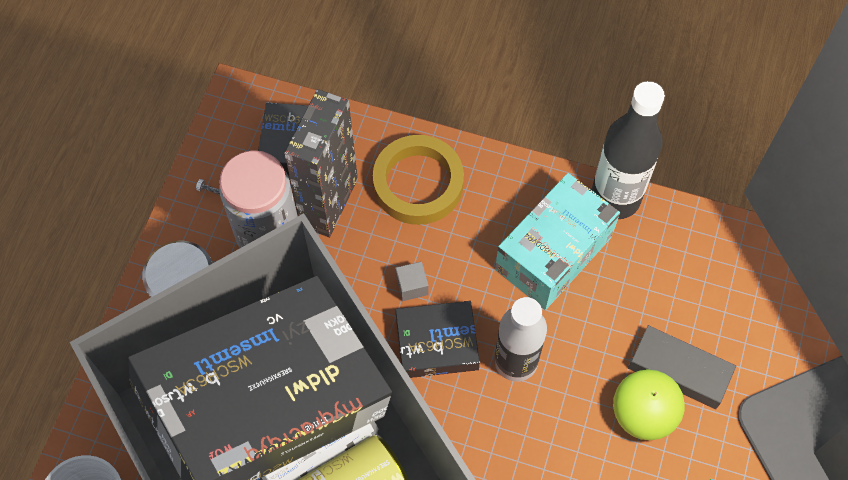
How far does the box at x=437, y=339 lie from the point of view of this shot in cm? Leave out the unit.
132

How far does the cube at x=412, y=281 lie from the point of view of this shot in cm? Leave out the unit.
134

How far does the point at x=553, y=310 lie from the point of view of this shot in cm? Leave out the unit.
136

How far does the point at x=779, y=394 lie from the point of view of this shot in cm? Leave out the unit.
131

